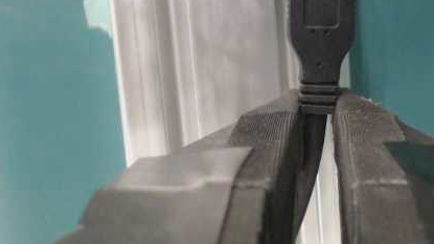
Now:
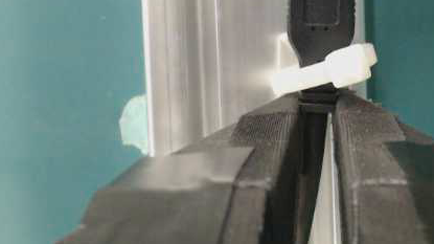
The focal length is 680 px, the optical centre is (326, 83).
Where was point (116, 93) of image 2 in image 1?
out of view
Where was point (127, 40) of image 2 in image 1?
out of view
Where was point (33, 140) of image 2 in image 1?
out of view
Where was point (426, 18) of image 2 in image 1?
out of view
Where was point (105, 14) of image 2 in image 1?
out of view
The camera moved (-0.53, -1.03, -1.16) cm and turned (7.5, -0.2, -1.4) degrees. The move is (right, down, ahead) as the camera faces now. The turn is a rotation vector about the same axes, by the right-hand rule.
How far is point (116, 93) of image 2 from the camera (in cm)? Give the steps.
Match in image 1: out of view, so can't triangulate
Estimated depth ≈ 20.2 cm
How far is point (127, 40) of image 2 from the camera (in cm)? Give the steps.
Match in image 1: out of view, so can't triangulate
Estimated depth ≈ 20.2 cm
